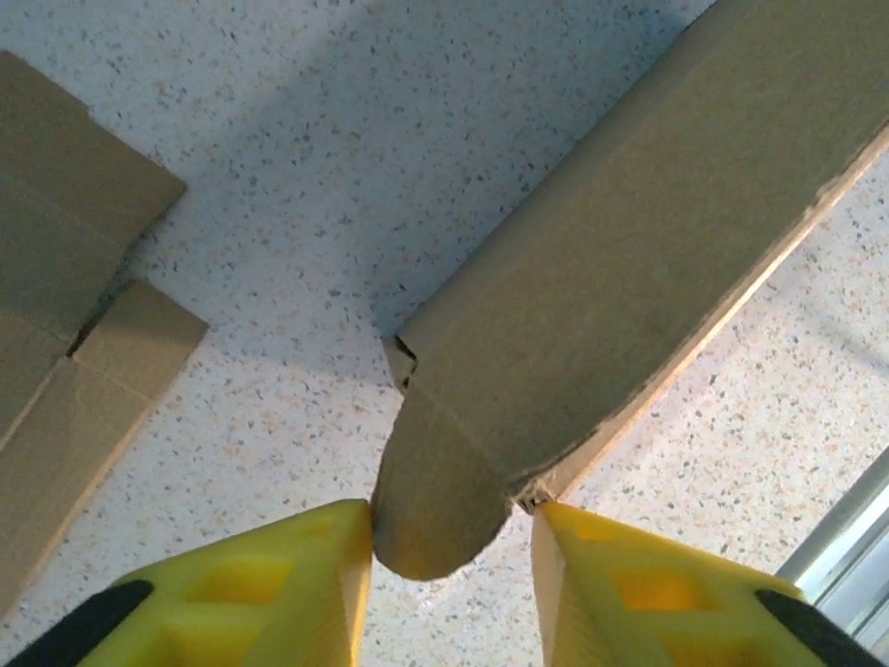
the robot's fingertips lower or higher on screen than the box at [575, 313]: lower
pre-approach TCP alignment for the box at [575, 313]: 2 centimetres to the right / 4 centimetres up
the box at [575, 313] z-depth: 9 centimetres
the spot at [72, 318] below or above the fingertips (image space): above
